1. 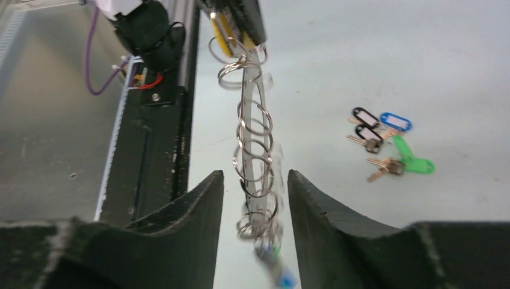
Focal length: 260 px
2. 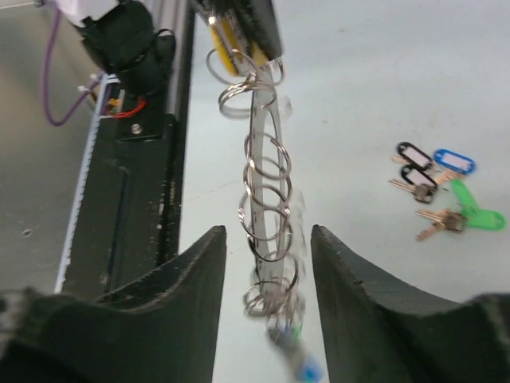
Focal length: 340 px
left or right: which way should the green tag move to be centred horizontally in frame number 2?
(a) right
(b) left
(b) left

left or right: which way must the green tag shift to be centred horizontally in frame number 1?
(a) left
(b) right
(a) left

